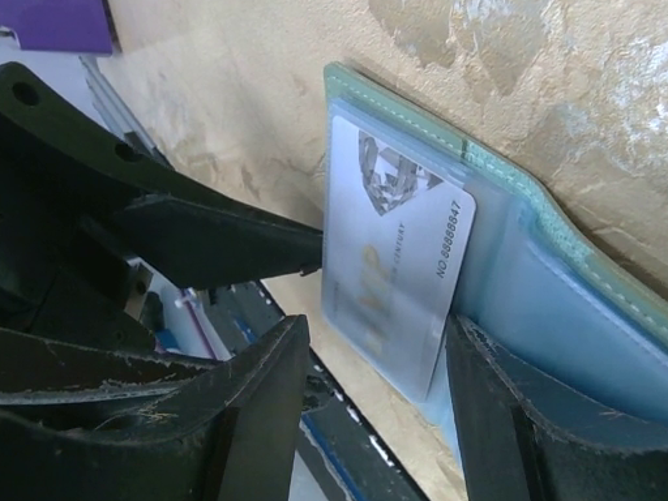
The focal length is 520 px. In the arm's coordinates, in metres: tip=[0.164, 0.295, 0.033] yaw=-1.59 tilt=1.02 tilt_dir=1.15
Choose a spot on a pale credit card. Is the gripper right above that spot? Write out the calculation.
Pale credit card: at (399, 223)
Where the gripper would land: (408, 312)
Offset right in the image ≈ -0.004 m
Offset up in the image ≈ 0.029 m
Image right, in the arm's axes = (cos(yaw), sin(yaw)) = (cos(-1.59), sin(-1.59)) = (-0.019, -1.000)
Image up, in the arm's axes = (-sin(yaw), cos(yaw)) = (1.000, -0.019)
Move = offset right × image right + offset up × image up = -0.004 × (-0.019, -1.000) + 0.029 × (1.000, -0.019) = (0.029, 0.003) m
Target = tip + move = (0.164, 0.295) + (0.029, 0.003) = (0.193, 0.298) m
Length of the move = √(0.029² + 0.003²) = 0.029 m
Lined up (within 0.02 m)? 0.029 ≥ 0.02, so no
